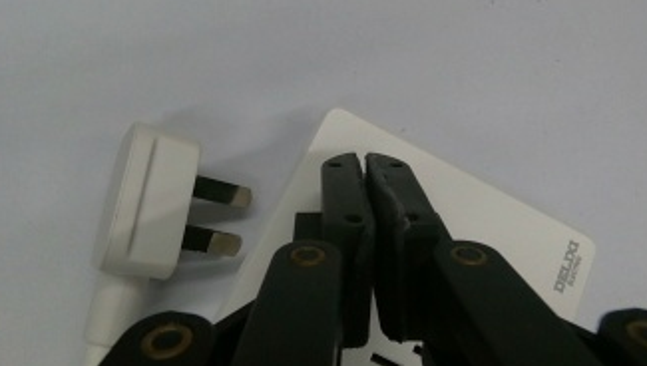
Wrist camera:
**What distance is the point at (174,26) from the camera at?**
Approx. 0.142 m

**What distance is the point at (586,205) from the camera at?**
Approx. 0.146 m

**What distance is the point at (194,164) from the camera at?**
Approx. 0.105 m

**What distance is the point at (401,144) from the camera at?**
Approx. 0.117 m

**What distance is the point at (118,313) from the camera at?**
Approx. 0.103 m

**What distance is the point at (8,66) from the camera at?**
Approx. 0.134 m

